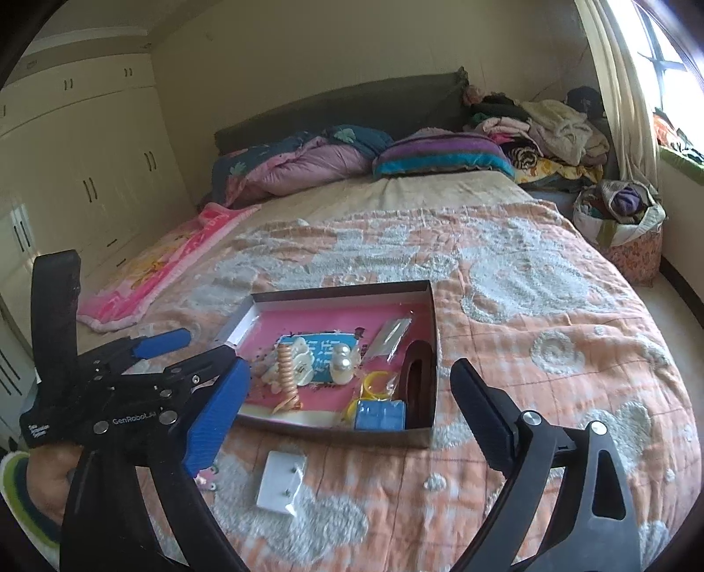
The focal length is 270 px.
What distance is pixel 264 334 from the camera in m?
0.404

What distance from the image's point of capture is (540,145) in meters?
1.080

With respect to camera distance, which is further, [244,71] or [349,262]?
[244,71]

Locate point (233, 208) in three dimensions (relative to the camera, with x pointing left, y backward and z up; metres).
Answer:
(0.631, -1.330, 0.436)

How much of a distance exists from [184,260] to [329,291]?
2.177ft

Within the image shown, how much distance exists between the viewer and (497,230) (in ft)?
1.707

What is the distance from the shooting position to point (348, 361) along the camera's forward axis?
0.921 feet

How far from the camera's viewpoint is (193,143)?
7.035 feet

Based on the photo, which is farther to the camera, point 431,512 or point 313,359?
point 313,359

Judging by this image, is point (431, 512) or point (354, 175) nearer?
point (431, 512)

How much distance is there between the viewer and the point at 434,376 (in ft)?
0.770

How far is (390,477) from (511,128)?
1.647 meters

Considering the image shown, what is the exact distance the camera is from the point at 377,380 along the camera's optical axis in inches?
10.71

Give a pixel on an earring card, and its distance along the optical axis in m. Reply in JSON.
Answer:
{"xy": [282, 482], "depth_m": 0.200}

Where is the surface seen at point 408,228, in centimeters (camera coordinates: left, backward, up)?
(-13.8, -61.6, 14.1)

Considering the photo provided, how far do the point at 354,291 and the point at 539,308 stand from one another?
27.3cm

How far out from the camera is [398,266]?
1.605 feet

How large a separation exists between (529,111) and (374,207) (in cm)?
142.4
